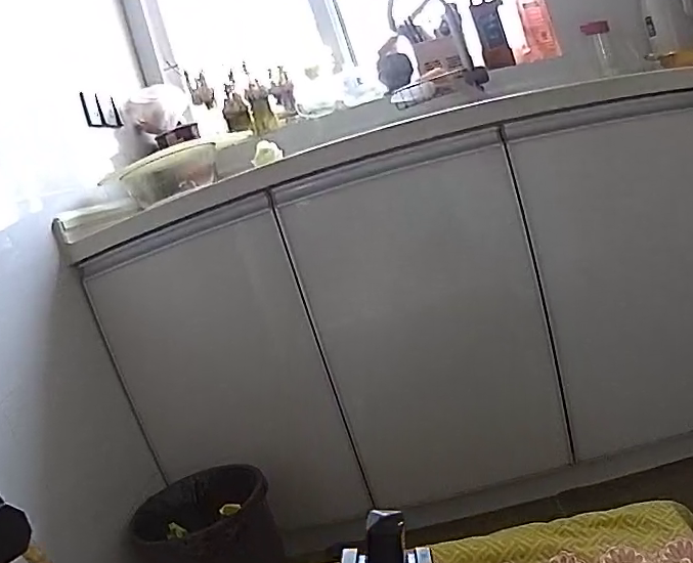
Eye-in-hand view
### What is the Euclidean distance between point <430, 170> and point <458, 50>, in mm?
592 mm

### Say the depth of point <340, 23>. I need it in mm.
1651 mm

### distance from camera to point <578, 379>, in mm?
1091 mm

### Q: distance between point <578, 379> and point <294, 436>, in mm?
541 mm

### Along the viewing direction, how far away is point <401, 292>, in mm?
1088 mm

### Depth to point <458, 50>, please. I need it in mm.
1473 mm

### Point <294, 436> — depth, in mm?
1159 mm

